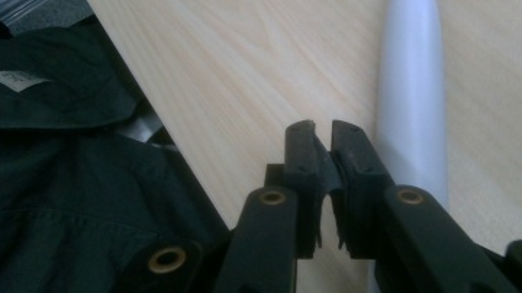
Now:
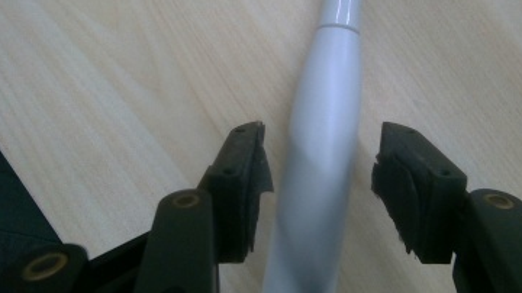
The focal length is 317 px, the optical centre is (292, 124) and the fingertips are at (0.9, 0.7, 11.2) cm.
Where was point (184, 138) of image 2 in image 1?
[290, 78]
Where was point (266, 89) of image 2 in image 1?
[355, 37]
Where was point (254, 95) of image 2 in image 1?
[345, 41]
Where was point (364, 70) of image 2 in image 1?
[439, 18]
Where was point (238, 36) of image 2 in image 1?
[328, 6]
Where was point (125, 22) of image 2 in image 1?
[243, 7]
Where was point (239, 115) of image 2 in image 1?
[335, 58]
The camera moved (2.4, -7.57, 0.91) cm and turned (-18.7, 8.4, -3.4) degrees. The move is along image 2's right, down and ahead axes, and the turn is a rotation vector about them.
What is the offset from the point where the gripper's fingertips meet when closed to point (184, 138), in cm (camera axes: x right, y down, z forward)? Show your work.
Match in image 1: (290, 78)
Lens distortion: small
Corrected for the turn = (290, 78) rotated by (18.7, -8.4, 3.4) degrees = (246, -40)
Disparity in y = -40 - 138 = -178 px
Pixels from centre = -40 - 124 = -164 px
Depth = (focal length × move down - pixels from centre × move ahead) / disparity = (317 × (-7.57) - (-164) × 0.91) / (-178) = (-2399.69 - (-149.24)) / (-178) = -2250.45 / (-178) = 12.6 cm
Right of the camera = (x - centre x) × depth / focal length = (184 - 292) × 12.6 / 317 = -4.3 cm
Down from the camera = (y - centre y) × depth / focal length = (138 - 124) × 12.6 / 317 = 0.6 cm
From the fingertips = (right, down, depth) - fingertips = (-4.3, 0.6, 12.6) - (0.9, 0.7, 11.2) = (-5.2, -0.1, 1.4) cm
Is that point where the fingertips would close? no
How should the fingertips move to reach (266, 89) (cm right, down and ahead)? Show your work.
Match in image 1: (355, 37)
Lens distortion: small
Corrected for the turn = (355, 37) rotated by (18.7, -8.4, 3.4) degrees = (323, -83)
Disparity in y = -83 - 89 = -172 px
Pixels from centre = -83 - 124 = -207 px
Depth = (focal length × move down - pixels from centre × move ahead) / disparity = (317 × (-7.57) - (-207) × 0.91) / (-172) = (-2399.69 - (-188.37)) / (-172) = -2211.32 / (-172) = 12.9 cm
Right of the camera = (x - centre x) × depth / focal length = (266 - 292) × 12.9 / 317 = -1.1 cm
Down from the camera = (y - centre y) × depth / focal length = (89 - 124) × 12.9 / 317 = -1.4 cm
From the fingertips = (right, down, depth) - fingertips = (-1.1, -1.4, 12.9) - (0.9, 0.7, 11.2) = (-2.0, -2.1, 1.7) cm
Is that point where the fingertips would close? no
